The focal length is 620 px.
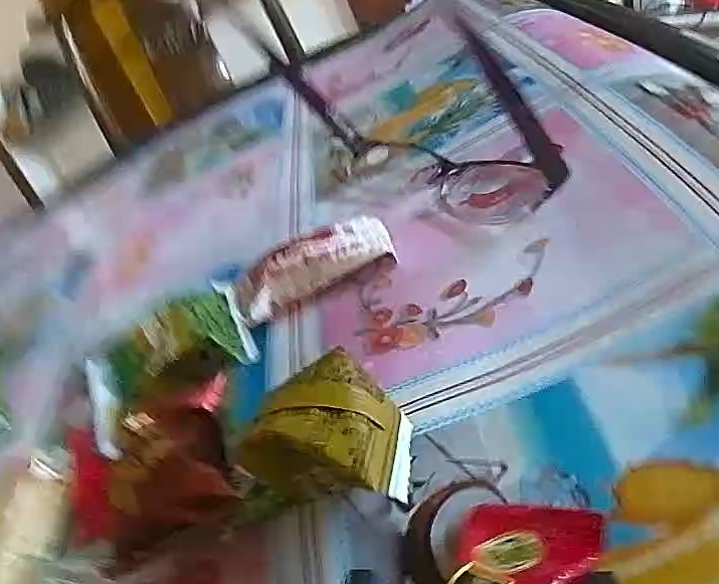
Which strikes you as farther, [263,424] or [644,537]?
[263,424]

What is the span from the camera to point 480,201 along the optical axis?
0.249 metres

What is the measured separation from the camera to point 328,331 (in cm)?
22.9

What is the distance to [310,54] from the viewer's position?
617mm

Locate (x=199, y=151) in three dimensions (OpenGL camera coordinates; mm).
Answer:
(-137, 123, -507)

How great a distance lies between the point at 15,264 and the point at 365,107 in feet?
1.231

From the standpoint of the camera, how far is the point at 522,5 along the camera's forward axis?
0.421 meters

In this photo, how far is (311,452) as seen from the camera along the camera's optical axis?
0.151 m

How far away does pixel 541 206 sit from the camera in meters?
0.225

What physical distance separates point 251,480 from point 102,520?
55 millimetres

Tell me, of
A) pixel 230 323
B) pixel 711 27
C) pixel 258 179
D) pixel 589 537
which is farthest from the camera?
pixel 711 27

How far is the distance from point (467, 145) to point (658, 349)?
164mm

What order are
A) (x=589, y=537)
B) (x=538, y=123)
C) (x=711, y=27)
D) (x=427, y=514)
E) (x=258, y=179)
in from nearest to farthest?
(x=589, y=537) → (x=427, y=514) → (x=538, y=123) → (x=258, y=179) → (x=711, y=27)

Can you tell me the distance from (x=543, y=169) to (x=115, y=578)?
0.222m

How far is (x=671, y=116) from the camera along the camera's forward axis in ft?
0.748

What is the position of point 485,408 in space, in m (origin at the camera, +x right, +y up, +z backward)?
(0.035, -0.033, -0.169)

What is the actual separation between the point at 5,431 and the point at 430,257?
23.5 centimetres

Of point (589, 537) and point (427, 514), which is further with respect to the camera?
point (427, 514)

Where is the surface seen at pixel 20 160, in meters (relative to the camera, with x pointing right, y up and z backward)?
(-0.857, 0.369, -1.371)

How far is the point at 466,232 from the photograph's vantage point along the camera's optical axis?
23.8 cm

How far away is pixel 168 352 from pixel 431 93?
0.236 m

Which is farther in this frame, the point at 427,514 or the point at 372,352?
the point at 372,352

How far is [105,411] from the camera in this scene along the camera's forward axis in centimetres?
19.5
